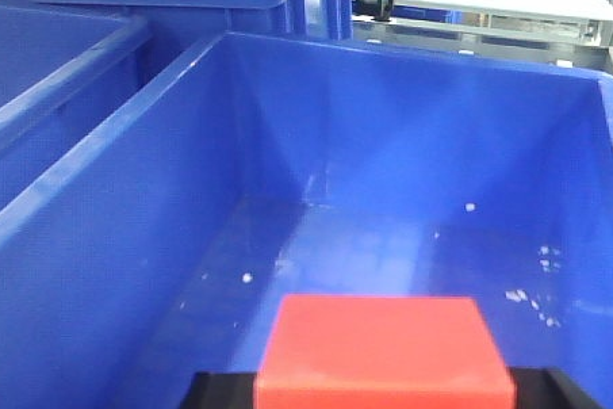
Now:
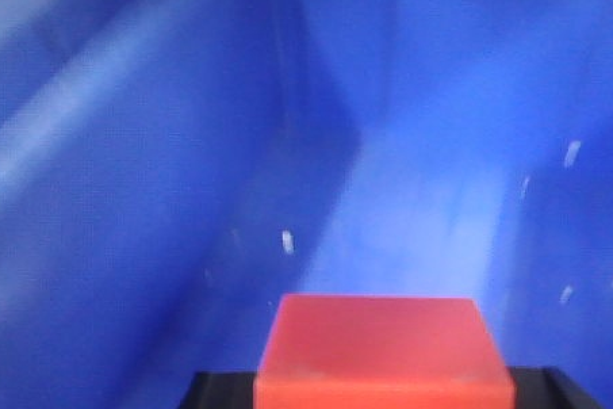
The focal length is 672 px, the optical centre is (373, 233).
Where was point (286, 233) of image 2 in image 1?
[247, 275]
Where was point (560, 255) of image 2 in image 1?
[463, 282]
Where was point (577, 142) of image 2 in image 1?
[471, 204]
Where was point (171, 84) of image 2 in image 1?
[160, 145]
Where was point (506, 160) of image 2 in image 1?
[421, 216]
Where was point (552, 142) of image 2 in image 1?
[455, 200]
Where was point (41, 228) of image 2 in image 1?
[70, 232]
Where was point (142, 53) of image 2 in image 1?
[142, 119]
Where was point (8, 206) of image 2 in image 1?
[52, 211]
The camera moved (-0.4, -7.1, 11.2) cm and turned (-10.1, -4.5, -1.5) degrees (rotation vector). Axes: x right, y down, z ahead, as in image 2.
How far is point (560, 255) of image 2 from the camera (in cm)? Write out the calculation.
Same point in image 1: (463, 282)
Lens distortion: small
With the camera's turn undone = (463, 282) rotated by (10.1, 4.5, 1.5) degrees = (518, 166)
Shift in y = 166 - 255 = -89 px
Pixels from centre = 166 - 233 = -67 px
Depth = (focal length × move down - pixels from centre × move ahead) / shift = (672 × (-7.1) - (-67) × 11.2) / (-89) = (-4771.2 - (-750.4)) / (-89) = -4020.8 / (-89) = 45.2 cm
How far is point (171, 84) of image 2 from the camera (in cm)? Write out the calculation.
Same point in image 1: (160, 145)
Lens distortion: small
With the camera's turn undone = (160, 145) rotated by (10.1, 4.5, 1.5) degrees = (214, 19)
Shift in y = 19 - 84 = -65 px
Pixels from centre = 19 - 233 = -214 px
Depth = (focal length × move down - pixels from centre × move ahead) / shift = (672 × (-7.1) - (-214) × 11.2) / (-65) = (-4771.2 - (-2396.8)) / (-65) = -2374.4 / (-65) = 36.5 cm
